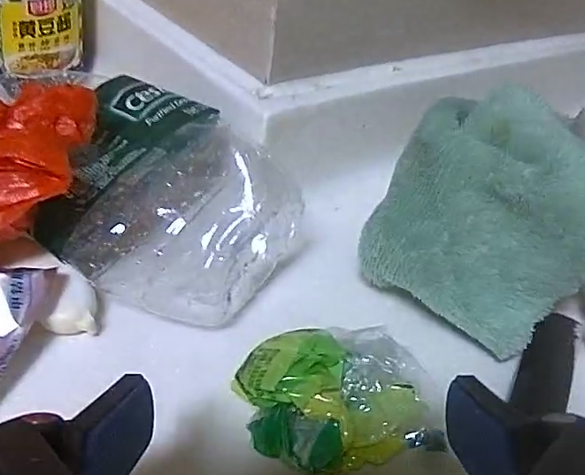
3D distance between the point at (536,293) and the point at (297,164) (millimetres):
124
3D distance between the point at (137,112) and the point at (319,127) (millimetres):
83
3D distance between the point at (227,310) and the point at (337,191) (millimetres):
104
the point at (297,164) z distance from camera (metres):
0.299
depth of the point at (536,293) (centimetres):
22.9
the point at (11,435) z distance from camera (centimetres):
9.1
